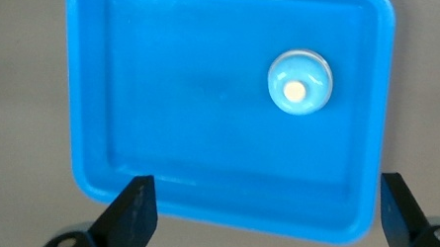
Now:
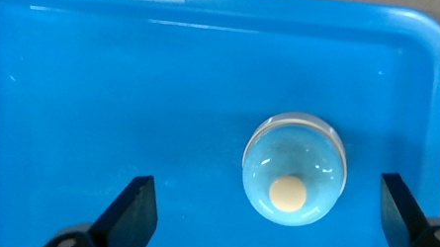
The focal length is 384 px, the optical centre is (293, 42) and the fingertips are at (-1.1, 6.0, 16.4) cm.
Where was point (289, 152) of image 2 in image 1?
[295, 68]
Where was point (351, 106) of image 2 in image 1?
[334, 44]
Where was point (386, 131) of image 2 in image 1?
[354, 59]
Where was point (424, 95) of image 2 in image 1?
[374, 34]
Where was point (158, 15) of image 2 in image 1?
out of view
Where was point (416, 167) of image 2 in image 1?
[370, 79]
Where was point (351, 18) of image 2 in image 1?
out of view
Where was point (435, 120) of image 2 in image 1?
[379, 48]
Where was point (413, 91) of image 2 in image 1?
[369, 33]
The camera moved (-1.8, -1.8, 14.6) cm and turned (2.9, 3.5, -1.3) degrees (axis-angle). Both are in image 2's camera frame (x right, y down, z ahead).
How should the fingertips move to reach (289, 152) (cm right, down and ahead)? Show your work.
In image 1: (295, 68)
Lens distortion: small
Corrected for the turn = (295, 68) rotated by (-2.9, -3.5, 1.3) degrees = (271, 87)
Disparity in y = 87 - 152 = -65 px
Pixels from centre = 87 - 42 = 45 px
Depth = (focal length * move down - pixels from centre * move ahead) / disparity = (384 * (-1.8) - 45 * 14.6) / (-65) = (-691.2 - 657) / (-65) = -1348.2 / (-65) = 20.7 cm
Right of the camera = (x - centre x) * depth / focal length = (289 - 293) * 20.7 / 384 = -0.2 cm
Down from the camera = (y - centre y) * depth / focal length = (152 - 42) * 20.7 / 384 = 5.9 cm
Offset = (right, down, depth) - fingertips = (-0.2, 5.9, 20.7) - (-1.1, 6.0, 16.4) = (0.9, -0.1, 4.3) cm
If I closed now, would that point be between the fingertips? no
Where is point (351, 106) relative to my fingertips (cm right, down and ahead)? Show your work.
In image 1: (334, 44)
Lens distortion: small
Corrected for the turn = (334, 44) rotated by (-2.9, -3.5, 1.3) degrees = (310, 64)
Disparity in y = 64 - 106 = -42 px
Pixels from centre = 64 - 42 = 22 px
Depth = (focal length * move down - pixels from centre * move ahead) / disparity = (384 * (-1.8) - 22 * 14.6) / (-42) = (-691.2 - 321.2) / (-42) = -1012.4 / (-42) = 24.1 cm
Right of the camera = (x - centre x) * depth / focal length = (351 - 293) * 24.1 / 384 = 3.6 cm
Down from the camera = (y - centre y) * depth / focal length = (106 - 42) * 24.1 / 384 = 4.0 cm
Offset = (right, down, depth) - fingertips = (3.6, 4.0, 24.1) - (-1.1, 6.0, 16.4) = (4.7, -2.0, 7.7) cm
If I closed now, would that point be between the fingertips? no
